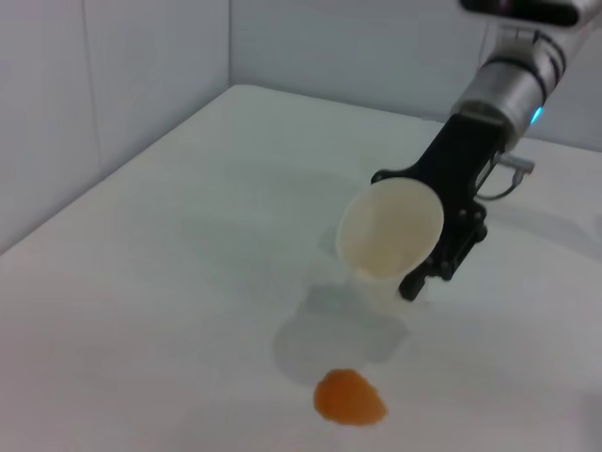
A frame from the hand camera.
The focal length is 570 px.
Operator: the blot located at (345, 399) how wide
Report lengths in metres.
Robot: 0.048 m
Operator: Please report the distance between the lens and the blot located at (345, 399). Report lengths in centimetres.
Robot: 41.0 cm
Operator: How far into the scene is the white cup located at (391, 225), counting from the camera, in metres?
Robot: 0.360 m
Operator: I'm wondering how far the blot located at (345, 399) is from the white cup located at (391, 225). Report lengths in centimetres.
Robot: 13.6 cm
